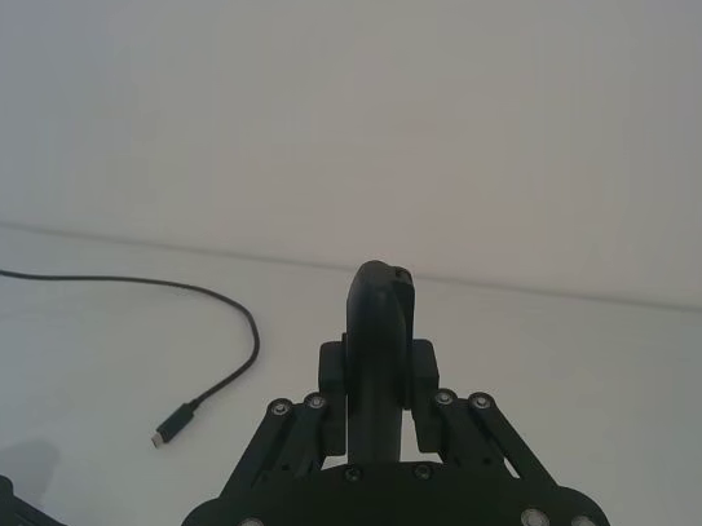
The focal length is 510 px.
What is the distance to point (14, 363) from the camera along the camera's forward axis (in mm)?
397

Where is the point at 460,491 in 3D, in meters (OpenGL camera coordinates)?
(0.023, -0.049, -0.107)

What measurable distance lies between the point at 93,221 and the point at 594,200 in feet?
1.96

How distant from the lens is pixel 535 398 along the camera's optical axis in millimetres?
353

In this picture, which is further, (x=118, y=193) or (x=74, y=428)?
(x=118, y=193)

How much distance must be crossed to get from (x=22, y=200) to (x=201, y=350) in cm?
43.9

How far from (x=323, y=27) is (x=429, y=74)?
11.1cm

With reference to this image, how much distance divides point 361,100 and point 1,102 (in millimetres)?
443

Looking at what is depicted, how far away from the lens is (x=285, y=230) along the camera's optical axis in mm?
600

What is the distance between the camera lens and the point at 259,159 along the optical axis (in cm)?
56.5

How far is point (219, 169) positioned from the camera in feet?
1.91

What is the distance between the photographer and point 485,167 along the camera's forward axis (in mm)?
510

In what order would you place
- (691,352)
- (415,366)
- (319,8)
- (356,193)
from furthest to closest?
1. (356,193)
2. (319,8)
3. (691,352)
4. (415,366)

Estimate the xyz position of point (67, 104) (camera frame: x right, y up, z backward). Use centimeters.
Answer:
(-32.9, 18.5, -58.9)

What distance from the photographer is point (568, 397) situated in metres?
0.35

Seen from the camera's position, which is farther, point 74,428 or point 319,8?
point 319,8

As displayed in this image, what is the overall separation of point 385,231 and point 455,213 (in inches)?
3.15

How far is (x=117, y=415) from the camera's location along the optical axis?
0.34 meters

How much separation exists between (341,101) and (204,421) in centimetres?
33.3

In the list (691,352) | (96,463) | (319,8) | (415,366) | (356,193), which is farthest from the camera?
(356,193)

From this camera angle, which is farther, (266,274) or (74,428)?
(266,274)

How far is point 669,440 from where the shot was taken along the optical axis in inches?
12.54

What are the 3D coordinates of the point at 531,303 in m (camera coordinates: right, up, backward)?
(0.169, -0.037, -0.471)
